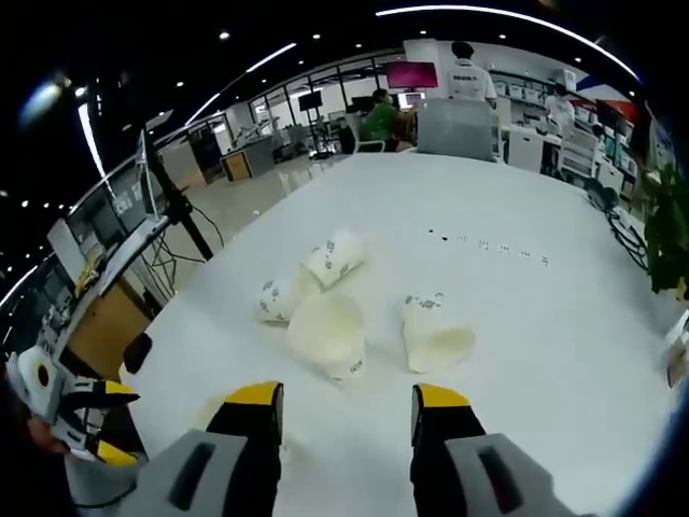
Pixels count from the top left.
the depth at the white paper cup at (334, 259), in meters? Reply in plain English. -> The white paper cup at (334, 259) is at a depth of 0.315 meters.
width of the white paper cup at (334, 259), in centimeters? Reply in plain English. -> For the white paper cup at (334, 259), the width is 5.2 centimeters.
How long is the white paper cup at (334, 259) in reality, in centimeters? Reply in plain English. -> The length of the white paper cup at (334, 259) is about 8.4 centimeters.
